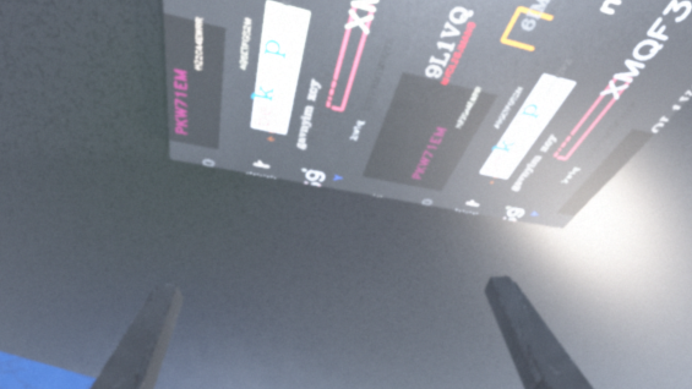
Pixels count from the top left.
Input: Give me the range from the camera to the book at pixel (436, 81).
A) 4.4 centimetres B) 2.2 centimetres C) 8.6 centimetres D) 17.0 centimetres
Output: D
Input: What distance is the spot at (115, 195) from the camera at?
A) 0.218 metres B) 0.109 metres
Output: A
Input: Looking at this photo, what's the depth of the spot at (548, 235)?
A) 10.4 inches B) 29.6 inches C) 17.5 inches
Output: A
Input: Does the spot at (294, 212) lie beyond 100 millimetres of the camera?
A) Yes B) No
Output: A
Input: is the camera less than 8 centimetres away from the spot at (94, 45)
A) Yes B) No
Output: B
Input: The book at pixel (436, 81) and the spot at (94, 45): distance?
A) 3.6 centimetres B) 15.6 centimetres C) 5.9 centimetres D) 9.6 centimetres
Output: B
